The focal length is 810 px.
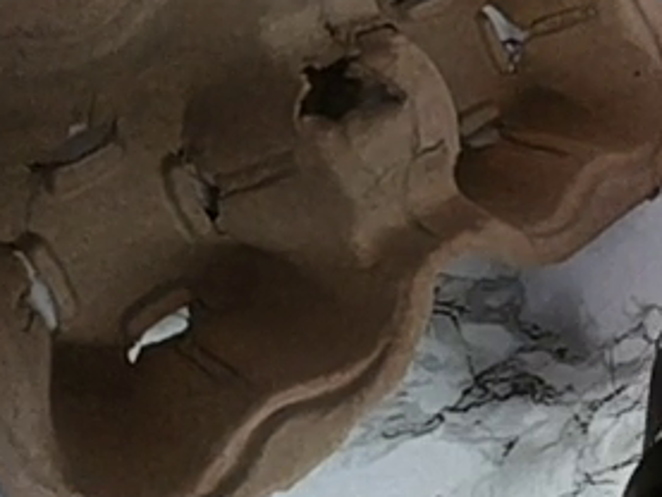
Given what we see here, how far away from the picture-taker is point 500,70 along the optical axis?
0.237 metres

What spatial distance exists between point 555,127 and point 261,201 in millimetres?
101

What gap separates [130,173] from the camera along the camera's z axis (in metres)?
0.181

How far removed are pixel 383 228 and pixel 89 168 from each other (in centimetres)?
6.6

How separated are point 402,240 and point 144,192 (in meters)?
0.060

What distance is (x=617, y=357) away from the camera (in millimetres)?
269

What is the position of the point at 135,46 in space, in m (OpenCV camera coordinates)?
(-0.037, -0.037, 0.145)

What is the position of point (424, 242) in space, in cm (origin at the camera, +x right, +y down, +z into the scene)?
(2.0, -0.1, 17.6)

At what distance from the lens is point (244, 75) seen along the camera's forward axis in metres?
0.167

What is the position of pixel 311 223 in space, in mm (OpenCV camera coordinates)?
(-4, -5, 178)

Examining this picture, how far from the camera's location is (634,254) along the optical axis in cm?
27.4

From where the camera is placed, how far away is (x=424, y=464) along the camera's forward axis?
0.225m

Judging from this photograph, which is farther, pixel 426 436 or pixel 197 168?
pixel 426 436

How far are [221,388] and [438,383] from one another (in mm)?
85

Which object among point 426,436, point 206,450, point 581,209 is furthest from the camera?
point 426,436

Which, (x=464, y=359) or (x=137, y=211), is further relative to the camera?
(x=464, y=359)

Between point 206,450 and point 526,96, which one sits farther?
point 526,96

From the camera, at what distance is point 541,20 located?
22.9 centimetres

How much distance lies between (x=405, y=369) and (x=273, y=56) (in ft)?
0.230

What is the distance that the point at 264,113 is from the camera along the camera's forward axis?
16.8 centimetres

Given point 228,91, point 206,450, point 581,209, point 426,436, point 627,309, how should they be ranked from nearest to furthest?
point 206,450
point 228,91
point 581,209
point 426,436
point 627,309

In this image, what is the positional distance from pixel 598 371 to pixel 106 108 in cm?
18.4

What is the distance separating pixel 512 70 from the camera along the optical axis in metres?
0.241
